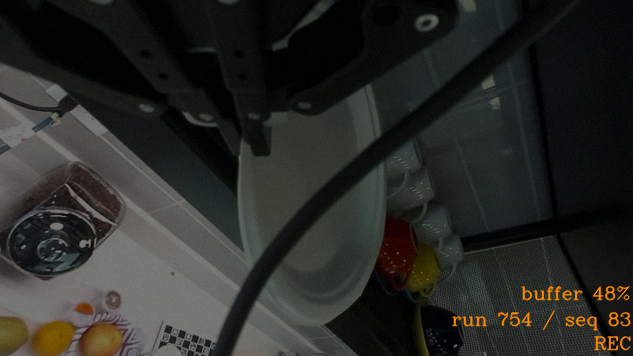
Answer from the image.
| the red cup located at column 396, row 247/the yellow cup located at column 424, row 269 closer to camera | The red cup |
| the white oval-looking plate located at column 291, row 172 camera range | 21.2 cm |
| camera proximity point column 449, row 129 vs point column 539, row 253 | Point column 449, row 129 |
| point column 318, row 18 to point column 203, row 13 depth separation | 3.2 cm |
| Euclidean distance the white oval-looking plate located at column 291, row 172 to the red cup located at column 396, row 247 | 33.1 cm |
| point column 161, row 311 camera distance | 95.9 cm |
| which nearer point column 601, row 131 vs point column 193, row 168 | Point column 193, row 168 |
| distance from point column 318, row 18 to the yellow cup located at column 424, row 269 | 56.9 cm |
